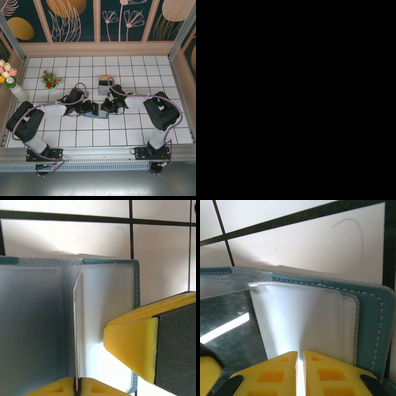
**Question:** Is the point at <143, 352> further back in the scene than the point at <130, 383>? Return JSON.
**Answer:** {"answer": false}

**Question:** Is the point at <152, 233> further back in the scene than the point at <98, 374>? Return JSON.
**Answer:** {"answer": true}

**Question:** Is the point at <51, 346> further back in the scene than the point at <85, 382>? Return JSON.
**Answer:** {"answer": true}

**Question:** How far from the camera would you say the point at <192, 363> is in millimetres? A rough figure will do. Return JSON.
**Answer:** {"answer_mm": 114}

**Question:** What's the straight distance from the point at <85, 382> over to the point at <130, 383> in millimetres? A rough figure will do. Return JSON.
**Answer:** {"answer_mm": 101}

